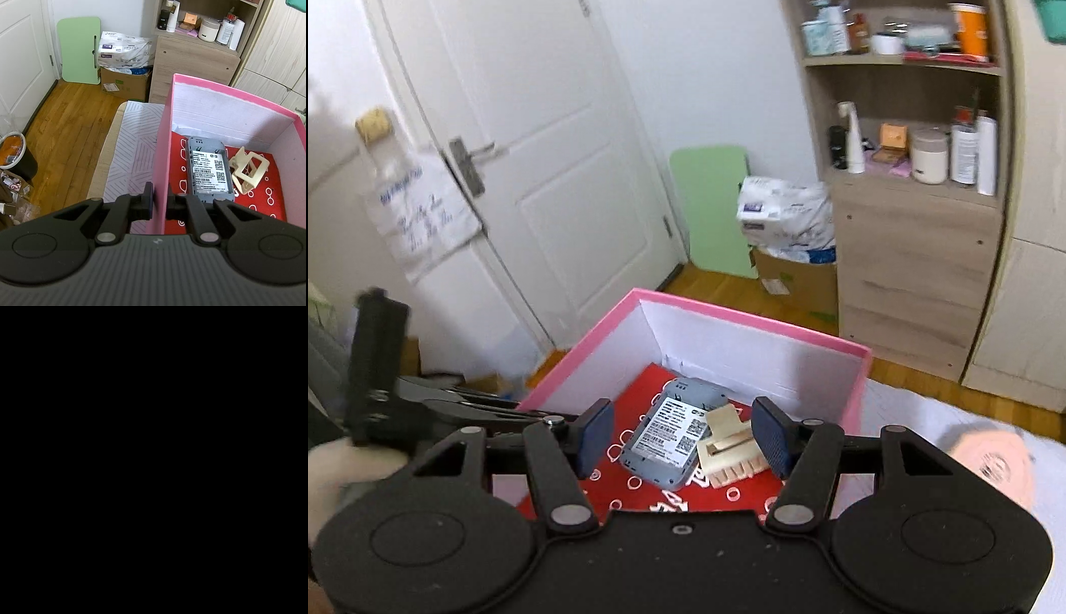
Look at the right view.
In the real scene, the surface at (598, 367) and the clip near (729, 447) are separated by 13 cm, point to point.
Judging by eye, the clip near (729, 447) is 26 cm from the camera.
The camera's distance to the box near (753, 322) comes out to 27 cm.
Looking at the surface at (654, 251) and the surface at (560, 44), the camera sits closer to the surface at (560, 44).
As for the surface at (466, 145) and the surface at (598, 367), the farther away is the surface at (466, 145).
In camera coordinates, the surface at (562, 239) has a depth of 129 cm.
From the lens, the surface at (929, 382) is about 100 cm away.
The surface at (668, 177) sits 161 cm from the camera.
